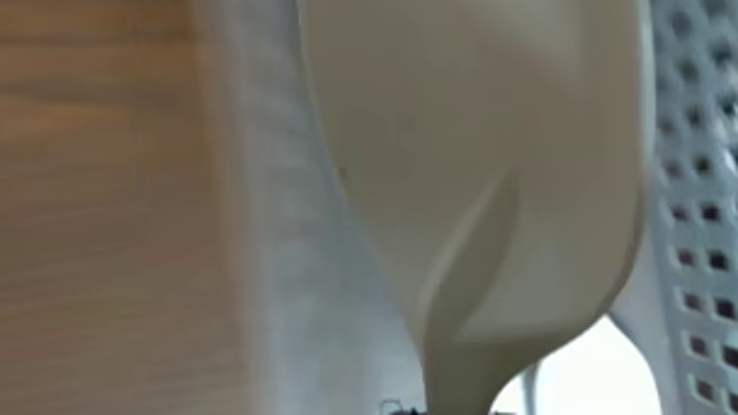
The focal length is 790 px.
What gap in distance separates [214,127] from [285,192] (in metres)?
0.030

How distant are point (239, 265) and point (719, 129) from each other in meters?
0.146

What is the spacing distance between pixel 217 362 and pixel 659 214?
0.145 metres

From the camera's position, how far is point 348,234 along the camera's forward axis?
0.249 metres

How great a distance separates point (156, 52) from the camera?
249mm

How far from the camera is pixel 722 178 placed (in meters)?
0.204

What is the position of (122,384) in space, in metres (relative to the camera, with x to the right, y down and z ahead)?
(-0.074, 0.054, 0.249)

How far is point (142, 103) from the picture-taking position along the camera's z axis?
0.818 feet

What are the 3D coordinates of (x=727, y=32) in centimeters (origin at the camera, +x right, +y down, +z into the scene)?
(9.1, -4.4, 19.0)

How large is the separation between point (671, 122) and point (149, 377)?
17.6cm

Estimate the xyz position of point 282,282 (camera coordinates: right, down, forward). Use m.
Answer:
(-0.026, 0.023, 0.249)

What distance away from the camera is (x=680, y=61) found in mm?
215

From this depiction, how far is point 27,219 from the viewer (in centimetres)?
24.9

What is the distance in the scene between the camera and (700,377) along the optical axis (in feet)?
0.761

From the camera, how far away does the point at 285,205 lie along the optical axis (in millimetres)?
249

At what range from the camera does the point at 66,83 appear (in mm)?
249

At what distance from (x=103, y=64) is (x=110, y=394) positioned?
0.101m
